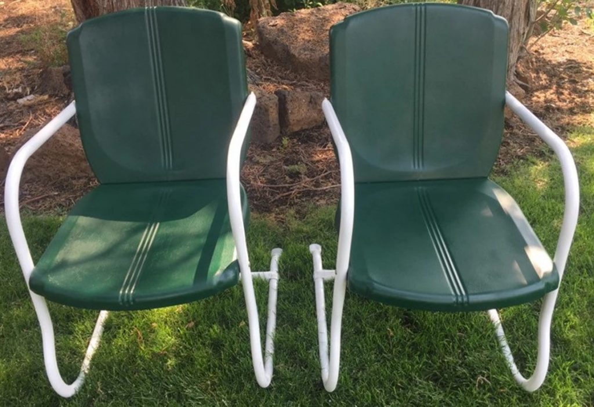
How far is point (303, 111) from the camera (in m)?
3.059
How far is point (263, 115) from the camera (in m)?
2.998
